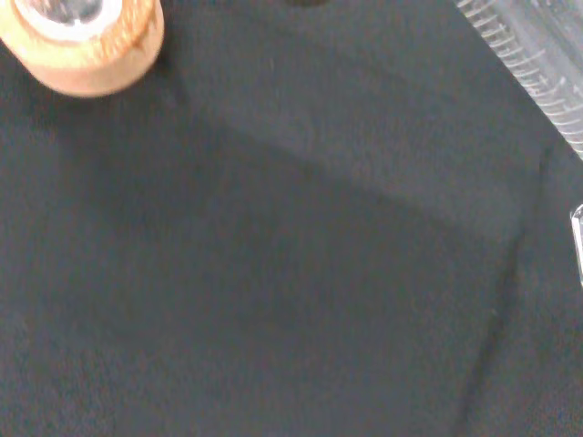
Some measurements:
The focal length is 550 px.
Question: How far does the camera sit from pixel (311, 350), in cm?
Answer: 27.4

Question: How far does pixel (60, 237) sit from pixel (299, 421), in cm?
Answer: 14.8

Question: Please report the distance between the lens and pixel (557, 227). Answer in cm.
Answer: 29.4

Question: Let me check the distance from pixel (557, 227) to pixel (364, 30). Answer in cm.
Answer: 14.8

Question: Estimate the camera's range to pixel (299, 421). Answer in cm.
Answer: 26.6

